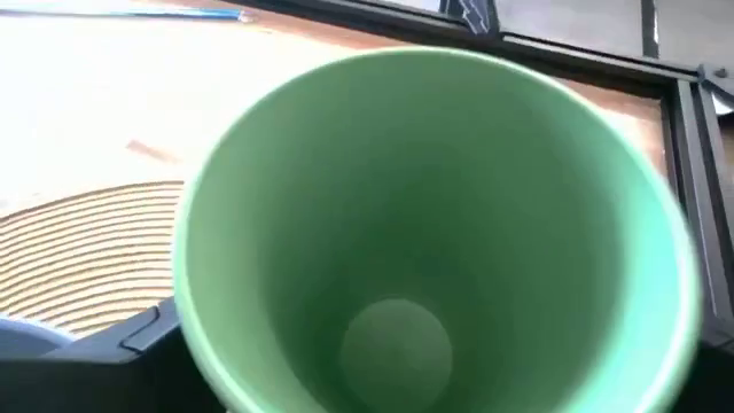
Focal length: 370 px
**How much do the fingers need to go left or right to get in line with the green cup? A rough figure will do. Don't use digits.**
Five millimetres right.

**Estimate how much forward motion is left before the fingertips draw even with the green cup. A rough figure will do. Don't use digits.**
Sixteen millimetres.

